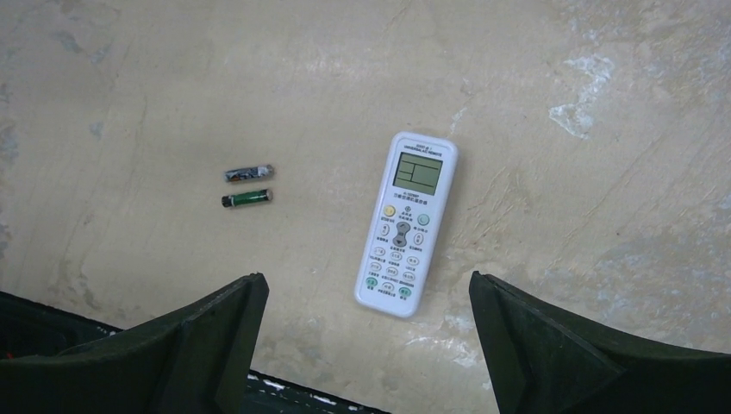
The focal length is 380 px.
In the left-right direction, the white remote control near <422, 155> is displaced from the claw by 4 cm to the right.
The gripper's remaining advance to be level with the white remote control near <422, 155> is 13 cm.
